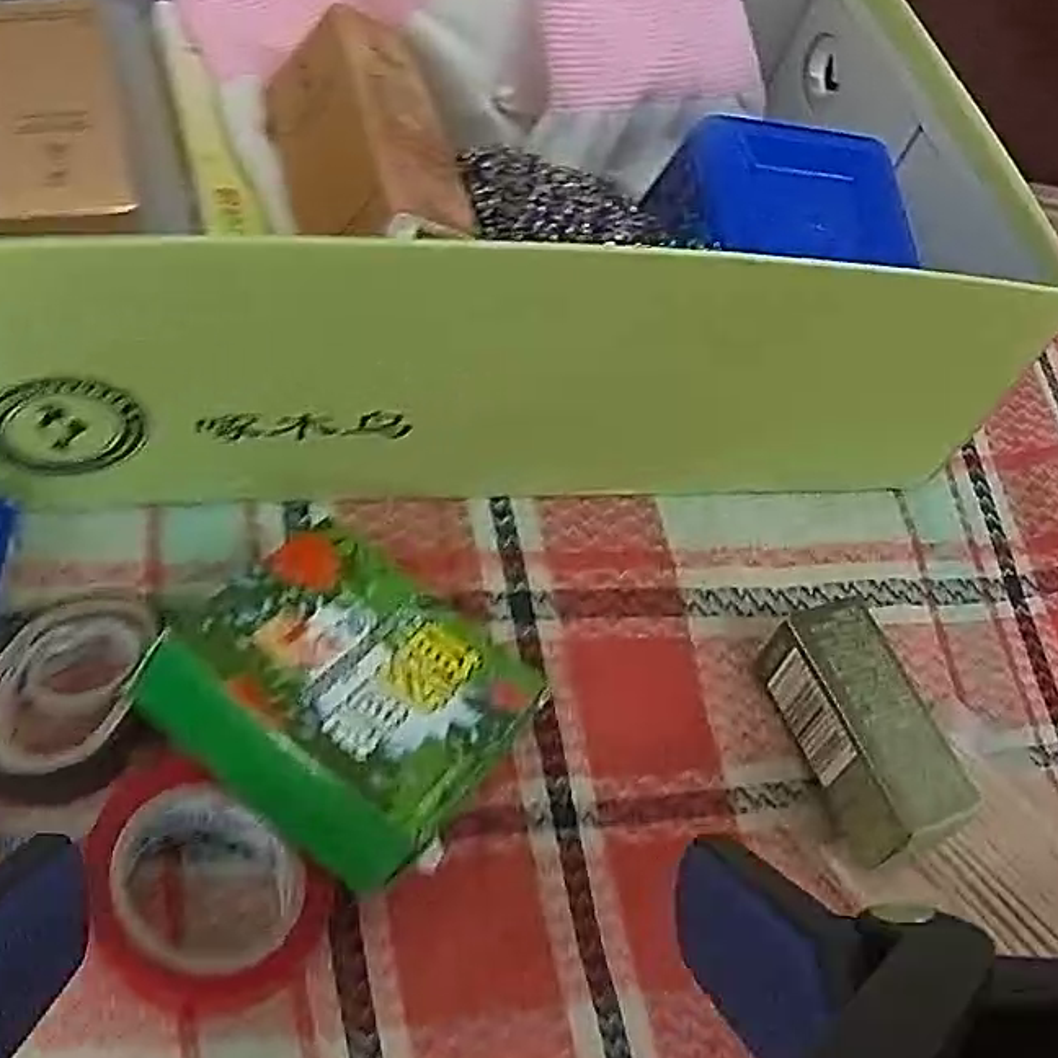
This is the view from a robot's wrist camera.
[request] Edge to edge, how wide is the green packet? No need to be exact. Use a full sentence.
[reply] Measured across, the green packet comes to 61 millimeters.
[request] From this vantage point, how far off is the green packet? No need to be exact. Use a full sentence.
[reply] The image puts the green packet at a depth of 225 millimeters.
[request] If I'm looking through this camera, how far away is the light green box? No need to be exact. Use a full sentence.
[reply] From where the picture was taken, the light green box is about 227 millimeters away.
